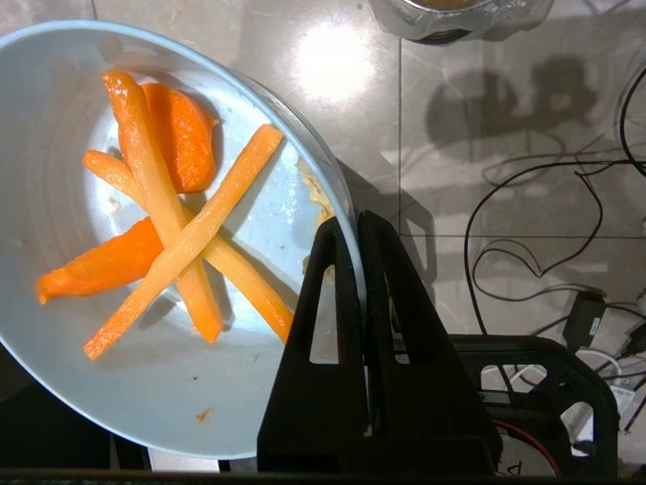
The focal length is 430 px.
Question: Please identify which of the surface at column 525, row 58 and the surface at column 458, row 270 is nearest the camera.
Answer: The surface at column 525, row 58

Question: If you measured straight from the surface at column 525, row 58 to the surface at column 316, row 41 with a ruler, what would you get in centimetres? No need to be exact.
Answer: 38 cm

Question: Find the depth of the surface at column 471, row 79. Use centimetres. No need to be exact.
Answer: 79 cm

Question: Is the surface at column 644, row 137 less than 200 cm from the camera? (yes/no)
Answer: Yes

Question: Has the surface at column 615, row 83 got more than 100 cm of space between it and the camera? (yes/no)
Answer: No

